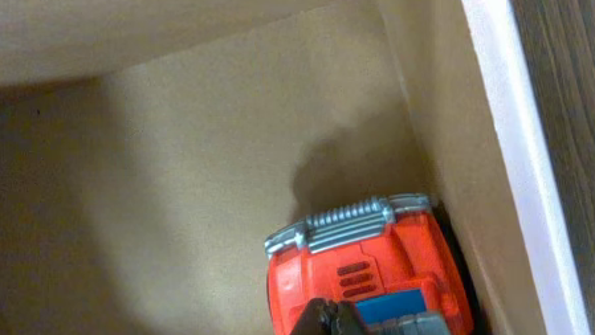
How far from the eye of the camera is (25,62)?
127mm

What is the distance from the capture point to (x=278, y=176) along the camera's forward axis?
0.164 meters

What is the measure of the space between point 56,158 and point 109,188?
0.93 inches

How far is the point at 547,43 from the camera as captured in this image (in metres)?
0.147

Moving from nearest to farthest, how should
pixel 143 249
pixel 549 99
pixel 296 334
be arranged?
1. pixel 296 334
2. pixel 549 99
3. pixel 143 249

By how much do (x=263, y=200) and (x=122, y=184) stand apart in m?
0.055

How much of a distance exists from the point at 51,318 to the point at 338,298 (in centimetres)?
13.1

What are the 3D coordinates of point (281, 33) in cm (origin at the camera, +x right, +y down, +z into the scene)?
(-0.5, -4.9, 15.7)

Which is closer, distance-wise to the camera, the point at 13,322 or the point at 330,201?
the point at 330,201

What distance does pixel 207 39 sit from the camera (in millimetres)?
156

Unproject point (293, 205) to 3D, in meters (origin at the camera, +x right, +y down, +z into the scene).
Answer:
(-0.001, 0.015, 0.165)

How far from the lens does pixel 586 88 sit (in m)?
0.147

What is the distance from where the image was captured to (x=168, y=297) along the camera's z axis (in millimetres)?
177

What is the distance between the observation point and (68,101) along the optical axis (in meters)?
0.171

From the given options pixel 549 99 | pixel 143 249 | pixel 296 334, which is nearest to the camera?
pixel 296 334

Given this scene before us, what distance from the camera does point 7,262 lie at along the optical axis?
0.601 ft

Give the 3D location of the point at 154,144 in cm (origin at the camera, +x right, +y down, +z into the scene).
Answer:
(-5.4, -0.9, 16.9)

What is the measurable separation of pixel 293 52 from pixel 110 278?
0.115 meters

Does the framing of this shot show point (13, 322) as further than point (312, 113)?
Yes

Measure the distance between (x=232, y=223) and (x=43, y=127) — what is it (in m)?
0.082

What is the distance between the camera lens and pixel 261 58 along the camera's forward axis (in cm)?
15.9
